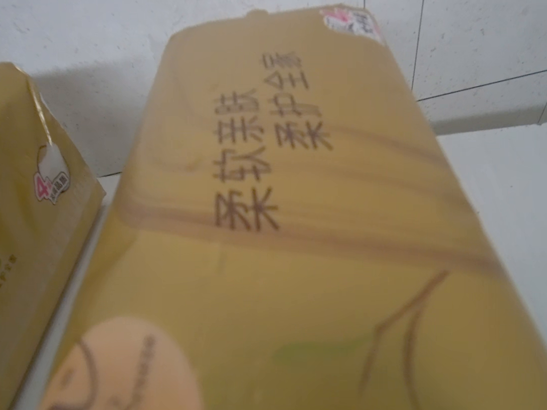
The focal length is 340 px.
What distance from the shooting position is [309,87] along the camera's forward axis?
8.4cm

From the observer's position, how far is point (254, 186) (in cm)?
6.2

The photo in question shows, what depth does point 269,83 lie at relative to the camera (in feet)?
0.29

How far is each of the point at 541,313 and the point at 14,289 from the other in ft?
0.64

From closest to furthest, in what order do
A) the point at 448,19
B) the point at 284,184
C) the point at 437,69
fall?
the point at 284,184
the point at 448,19
the point at 437,69

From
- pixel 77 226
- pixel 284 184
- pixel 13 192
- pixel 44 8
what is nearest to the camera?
pixel 284 184

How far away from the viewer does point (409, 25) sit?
21.8cm

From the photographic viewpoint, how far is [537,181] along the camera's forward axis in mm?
151

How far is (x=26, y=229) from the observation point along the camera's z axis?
14.4cm

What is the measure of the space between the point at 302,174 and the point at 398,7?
196mm

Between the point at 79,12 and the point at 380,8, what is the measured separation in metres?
0.17

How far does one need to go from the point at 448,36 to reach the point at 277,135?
0.21 metres

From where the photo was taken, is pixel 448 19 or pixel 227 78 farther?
pixel 448 19

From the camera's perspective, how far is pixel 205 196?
6.2cm

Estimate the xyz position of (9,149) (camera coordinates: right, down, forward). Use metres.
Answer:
(-0.099, -0.018, 0.142)

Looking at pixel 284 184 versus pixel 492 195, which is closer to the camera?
pixel 284 184

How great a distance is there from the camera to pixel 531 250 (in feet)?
0.42

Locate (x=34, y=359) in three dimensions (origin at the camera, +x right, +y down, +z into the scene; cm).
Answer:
(-9.4, 5.8, 14.0)

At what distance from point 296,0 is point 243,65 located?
133 mm

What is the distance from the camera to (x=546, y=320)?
0.354ft

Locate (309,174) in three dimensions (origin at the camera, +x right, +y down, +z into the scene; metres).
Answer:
(0.007, -0.005, 0.063)

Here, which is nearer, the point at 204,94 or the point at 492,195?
the point at 204,94
